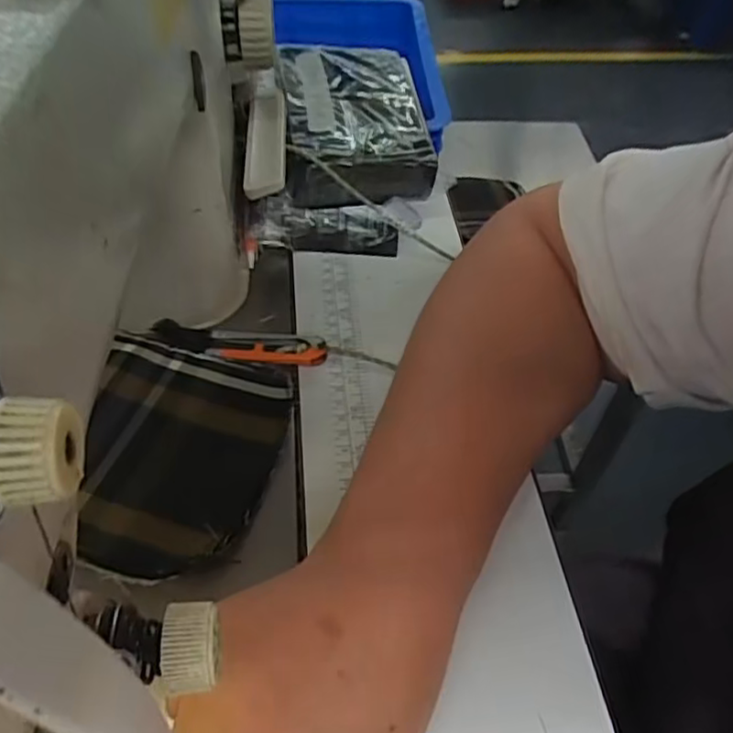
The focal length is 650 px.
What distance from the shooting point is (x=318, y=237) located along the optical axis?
431mm

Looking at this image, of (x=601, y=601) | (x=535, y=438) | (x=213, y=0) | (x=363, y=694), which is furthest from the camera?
(x=601, y=601)

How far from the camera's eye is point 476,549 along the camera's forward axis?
25.1 cm

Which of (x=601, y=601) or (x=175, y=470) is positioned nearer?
(x=175, y=470)

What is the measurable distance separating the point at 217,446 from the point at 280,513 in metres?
0.051

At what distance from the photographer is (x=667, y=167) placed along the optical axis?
30.7cm

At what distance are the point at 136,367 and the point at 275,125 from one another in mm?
177

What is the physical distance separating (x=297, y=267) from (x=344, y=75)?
0.452 ft

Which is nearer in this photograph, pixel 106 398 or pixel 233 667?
pixel 233 667

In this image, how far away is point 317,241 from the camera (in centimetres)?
43.1

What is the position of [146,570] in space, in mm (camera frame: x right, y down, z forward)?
(-96, 89, 283)

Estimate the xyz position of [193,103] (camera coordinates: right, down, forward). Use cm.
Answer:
(-7.5, -11.4, 28.2)

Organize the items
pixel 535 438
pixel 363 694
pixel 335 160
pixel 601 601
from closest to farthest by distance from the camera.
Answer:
pixel 363 694, pixel 535 438, pixel 335 160, pixel 601 601

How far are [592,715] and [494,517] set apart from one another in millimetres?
87

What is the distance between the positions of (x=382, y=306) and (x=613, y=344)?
0.470ft

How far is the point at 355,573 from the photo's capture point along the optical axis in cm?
23.5

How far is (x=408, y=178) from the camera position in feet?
1.339

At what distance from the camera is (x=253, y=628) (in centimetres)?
21.9

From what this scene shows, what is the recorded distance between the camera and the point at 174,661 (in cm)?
14.7

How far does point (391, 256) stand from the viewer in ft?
1.420

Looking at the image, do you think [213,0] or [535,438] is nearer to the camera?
[535,438]

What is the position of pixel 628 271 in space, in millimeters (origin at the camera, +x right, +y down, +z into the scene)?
(118, -43, 293)

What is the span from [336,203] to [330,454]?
0.168 metres
